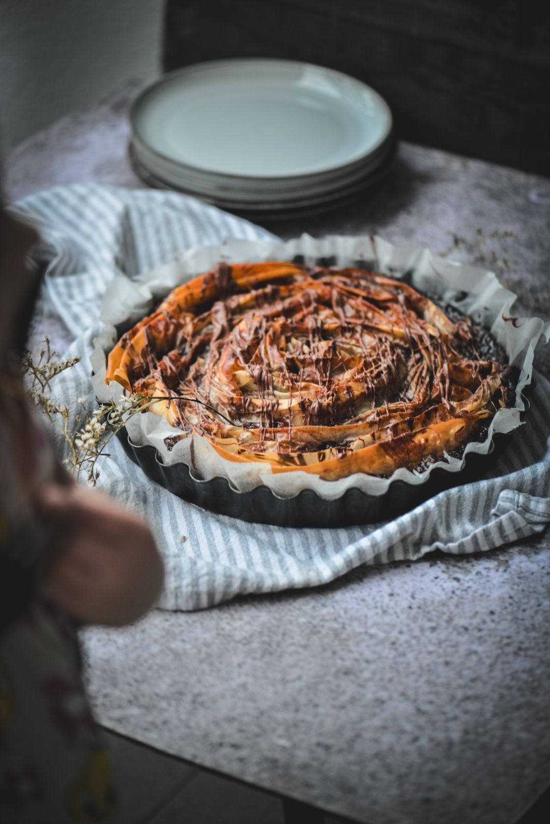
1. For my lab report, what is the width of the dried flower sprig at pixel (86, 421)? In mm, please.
59 millimeters
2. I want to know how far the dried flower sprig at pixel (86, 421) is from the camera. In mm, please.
756 millimeters
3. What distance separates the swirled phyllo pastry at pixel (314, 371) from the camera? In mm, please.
743 millimeters
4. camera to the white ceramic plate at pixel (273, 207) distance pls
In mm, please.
932 millimeters
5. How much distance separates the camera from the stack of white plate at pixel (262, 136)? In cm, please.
101.7 centimeters
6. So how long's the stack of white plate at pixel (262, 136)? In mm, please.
220 millimeters
